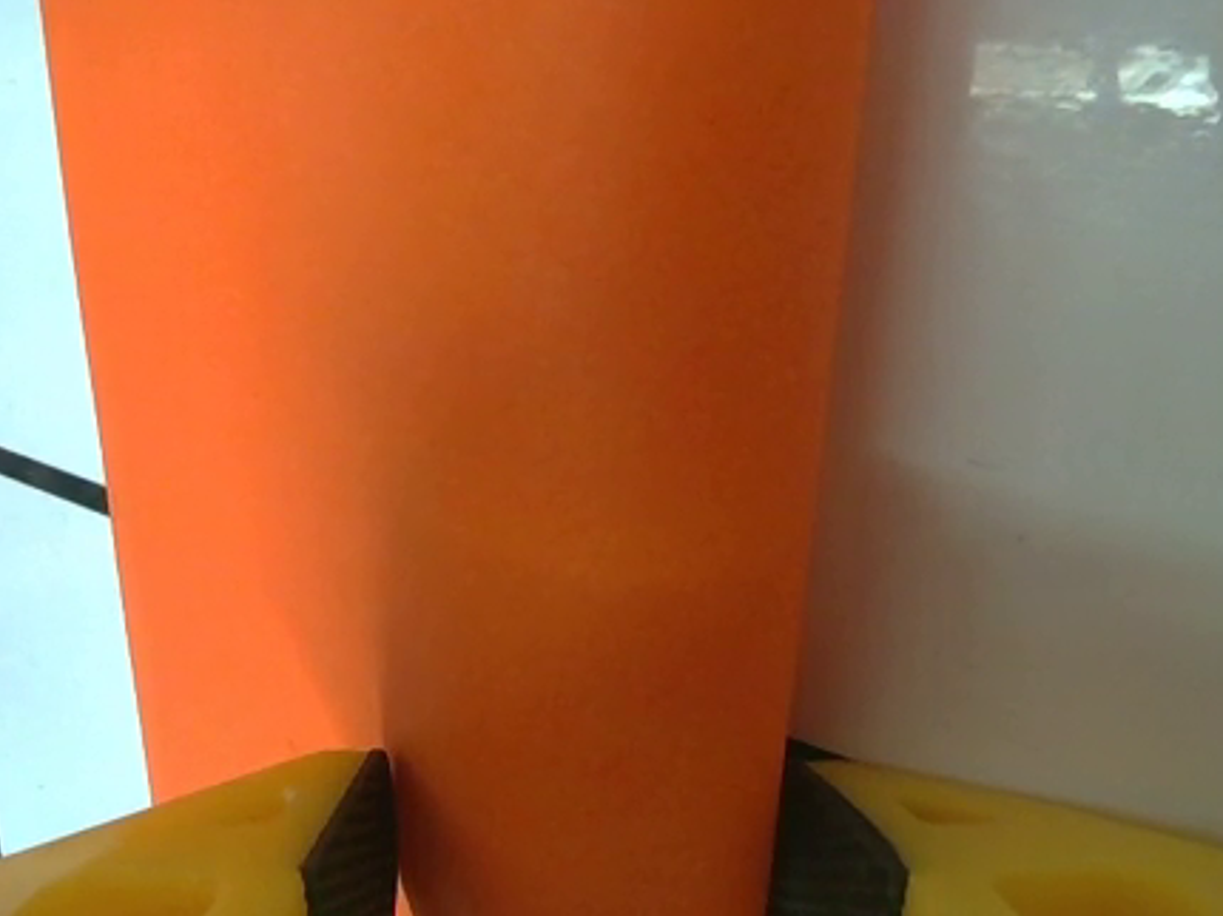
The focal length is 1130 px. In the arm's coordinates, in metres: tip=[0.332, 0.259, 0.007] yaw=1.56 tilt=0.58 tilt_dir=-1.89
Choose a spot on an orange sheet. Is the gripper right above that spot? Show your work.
Orange sheet: at (456, 4)
Where the gripper would land: (604, 802)
Offset right in the image ~ -0.003 m
Offset up in the image ~ 0.063 m
Image right, in the arm's axes = (cos(yaw), sin(yaw)) = (cos(1.56), sin(1.56)) = (0.011, 1.000)
Image up, in the arm's axes = (-sin(yaw), cos(yaw)) = (-1.000, 0.011)
Move = offset right * image right + offset up * image up = -0.003 * (0.011, 1.000) + 0.063 * (-1.000, 0.011) = (-0.063, -0.002) m
New position = tip + move = (0.332, 0.259) + (-0.063, -0.002) = (0.269, 0.257) m
Length of the move = sqrt((-0.063)**2 + (-0.002)**2) = 0.063 m
Lined up (within 0.02 m)? 0.063 >= 0.02, so no
